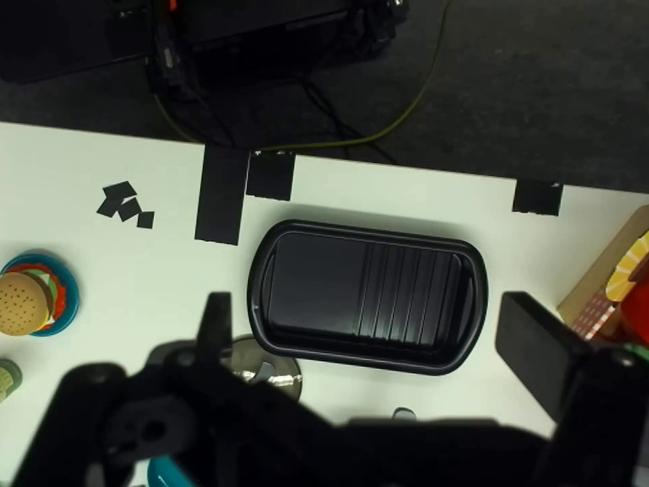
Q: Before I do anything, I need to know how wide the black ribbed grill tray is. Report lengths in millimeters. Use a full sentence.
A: The black ribbed grill tray measures 150 mm across.
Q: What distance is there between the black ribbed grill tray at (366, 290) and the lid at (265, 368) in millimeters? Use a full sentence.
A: The Euclidean distance from the black ribbed grill tray to the lid measures 149 mm.
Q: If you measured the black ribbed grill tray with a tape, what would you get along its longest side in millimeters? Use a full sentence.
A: The estimate for the length of the black ribbed grill tray is 257 mm.
